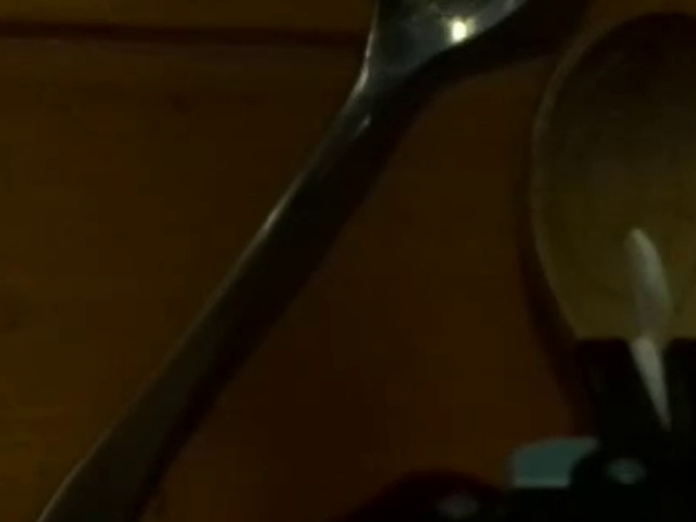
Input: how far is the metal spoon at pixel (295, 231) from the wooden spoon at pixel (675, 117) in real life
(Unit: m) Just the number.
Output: 0.075
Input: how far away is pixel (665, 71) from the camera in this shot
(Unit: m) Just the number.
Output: 0.223
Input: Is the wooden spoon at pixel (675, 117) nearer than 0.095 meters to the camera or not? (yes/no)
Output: no
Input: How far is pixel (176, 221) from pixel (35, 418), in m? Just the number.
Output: 0.043
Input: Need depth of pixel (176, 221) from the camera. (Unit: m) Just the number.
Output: 0.219
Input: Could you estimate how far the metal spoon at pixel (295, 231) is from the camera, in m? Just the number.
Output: 0.221
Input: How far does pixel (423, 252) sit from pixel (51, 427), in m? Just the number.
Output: 0.074
